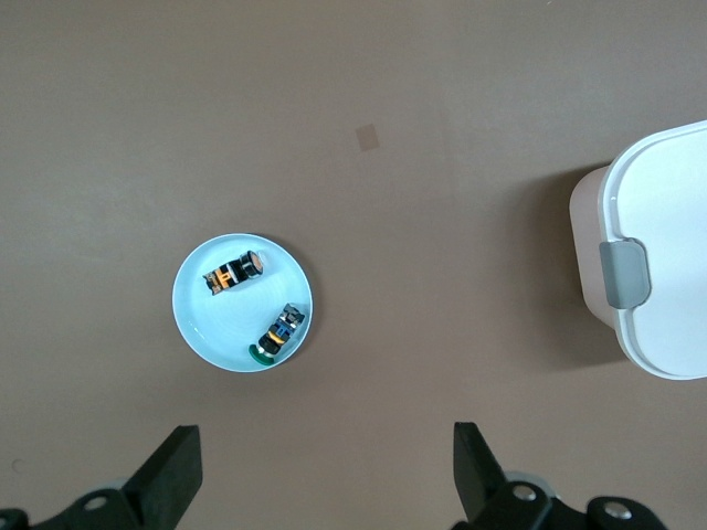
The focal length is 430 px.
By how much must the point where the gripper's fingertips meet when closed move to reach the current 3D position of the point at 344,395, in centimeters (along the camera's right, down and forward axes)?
(-0.7, 11.1, 42.2)

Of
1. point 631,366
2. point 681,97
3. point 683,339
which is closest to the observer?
point 683,339

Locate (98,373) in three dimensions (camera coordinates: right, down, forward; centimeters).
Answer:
(-36.5, 14.7, 60.1)

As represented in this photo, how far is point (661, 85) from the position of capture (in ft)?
1.68

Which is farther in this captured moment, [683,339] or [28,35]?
[28,35]

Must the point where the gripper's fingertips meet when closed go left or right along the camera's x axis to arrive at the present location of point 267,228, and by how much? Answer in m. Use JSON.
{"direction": "left", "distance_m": 0.106}

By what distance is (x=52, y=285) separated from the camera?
0.59m

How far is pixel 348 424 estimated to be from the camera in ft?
1.94

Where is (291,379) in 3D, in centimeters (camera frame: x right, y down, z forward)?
(-9.0, 15.0, 58.7)

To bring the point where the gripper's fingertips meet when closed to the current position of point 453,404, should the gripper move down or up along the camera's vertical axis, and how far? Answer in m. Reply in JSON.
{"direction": "down", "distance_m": 0.121}

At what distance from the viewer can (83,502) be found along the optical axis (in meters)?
0.10

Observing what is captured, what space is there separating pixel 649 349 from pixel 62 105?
0.74 meters

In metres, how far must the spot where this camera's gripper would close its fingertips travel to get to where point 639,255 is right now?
0.36

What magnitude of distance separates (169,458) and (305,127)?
1.562 feet

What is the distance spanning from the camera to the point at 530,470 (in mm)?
587

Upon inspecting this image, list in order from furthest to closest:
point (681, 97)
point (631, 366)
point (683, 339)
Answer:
1. point (631, 366)
2. point (681, 97)
3. point (683, 339)

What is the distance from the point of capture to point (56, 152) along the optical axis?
56.0cm

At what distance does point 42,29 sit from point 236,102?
0.864 feet

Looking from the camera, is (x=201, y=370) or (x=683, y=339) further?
(x=201, y=370)

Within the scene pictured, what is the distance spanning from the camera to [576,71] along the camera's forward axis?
1.685 feet

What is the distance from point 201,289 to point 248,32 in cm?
33.4

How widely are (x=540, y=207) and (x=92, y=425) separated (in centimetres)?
69.0

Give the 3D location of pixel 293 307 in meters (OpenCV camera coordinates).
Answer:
(-0.083, 0.049, 0.557)

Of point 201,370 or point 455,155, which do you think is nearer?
point 455,155

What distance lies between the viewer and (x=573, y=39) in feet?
1.67

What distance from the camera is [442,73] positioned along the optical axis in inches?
20.56

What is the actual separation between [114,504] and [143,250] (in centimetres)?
52.9
